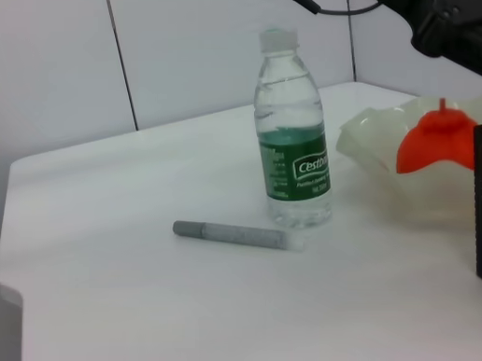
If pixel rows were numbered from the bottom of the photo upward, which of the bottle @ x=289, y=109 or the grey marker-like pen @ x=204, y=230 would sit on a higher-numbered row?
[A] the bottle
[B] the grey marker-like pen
A
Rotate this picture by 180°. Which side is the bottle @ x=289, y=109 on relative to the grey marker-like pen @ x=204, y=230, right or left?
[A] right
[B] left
B
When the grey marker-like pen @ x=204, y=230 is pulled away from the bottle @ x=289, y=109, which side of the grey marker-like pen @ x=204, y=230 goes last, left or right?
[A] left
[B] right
B
